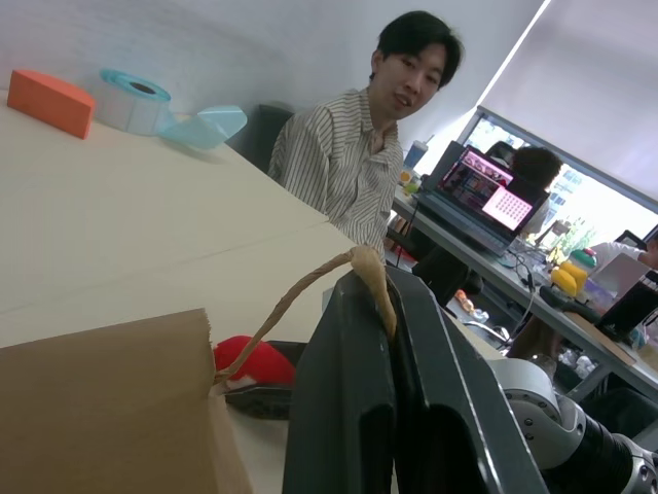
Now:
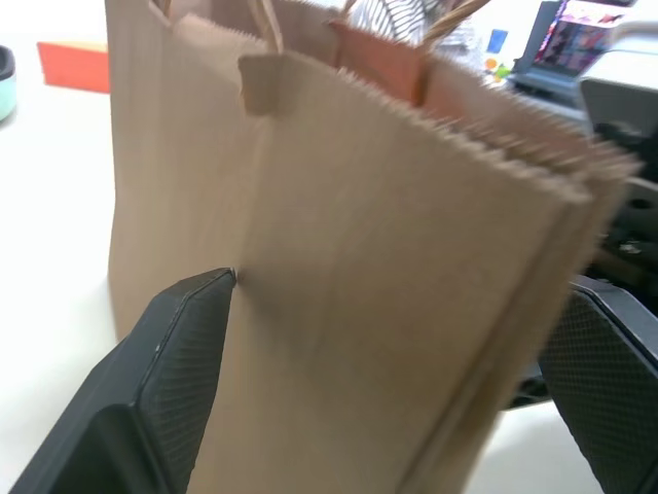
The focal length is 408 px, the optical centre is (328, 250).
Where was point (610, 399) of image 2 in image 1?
out of view
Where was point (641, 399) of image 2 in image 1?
out of view
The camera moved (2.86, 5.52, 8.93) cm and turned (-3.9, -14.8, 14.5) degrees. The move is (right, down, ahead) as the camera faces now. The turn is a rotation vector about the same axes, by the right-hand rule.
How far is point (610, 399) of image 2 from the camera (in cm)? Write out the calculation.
Match in image 1: out of view, so can't triangulate
Depth ≈ 7.0 cm
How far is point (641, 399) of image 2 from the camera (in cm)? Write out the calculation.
Match in image 1: out of view, so can't triangulate
Depth ≈ 6.4 cm
